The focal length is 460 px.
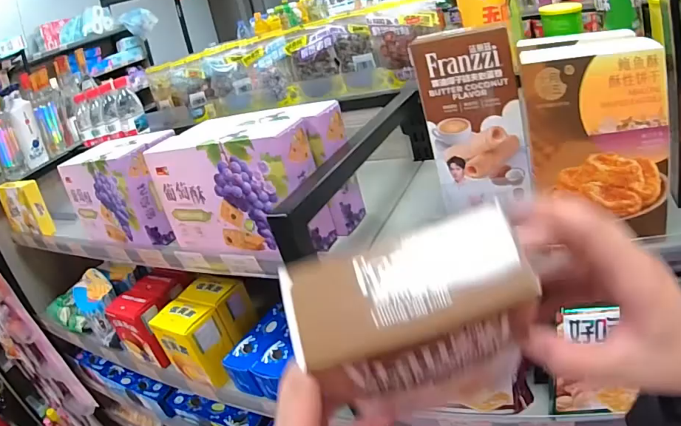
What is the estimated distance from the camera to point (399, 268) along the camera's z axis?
16.1cm

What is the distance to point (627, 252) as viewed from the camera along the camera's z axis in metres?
0.168

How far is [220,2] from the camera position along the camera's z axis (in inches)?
145.46

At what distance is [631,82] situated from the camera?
0.866ft

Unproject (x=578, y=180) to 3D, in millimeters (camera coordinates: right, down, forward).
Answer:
(180, -21, 312)

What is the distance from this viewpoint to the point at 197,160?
0.448 meters

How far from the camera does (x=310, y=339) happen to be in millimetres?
160

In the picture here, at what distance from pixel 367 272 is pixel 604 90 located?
232 mm

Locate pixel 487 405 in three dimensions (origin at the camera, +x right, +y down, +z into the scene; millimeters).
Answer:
(140, 197, 412)

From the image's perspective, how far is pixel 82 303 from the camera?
70.7 cm

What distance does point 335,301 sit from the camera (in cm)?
16.4

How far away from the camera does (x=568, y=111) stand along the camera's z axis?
291 millimetres

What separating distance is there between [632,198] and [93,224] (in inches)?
26.82

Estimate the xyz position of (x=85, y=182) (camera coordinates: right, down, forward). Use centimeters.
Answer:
(-36.5, -3.1, 57.6)
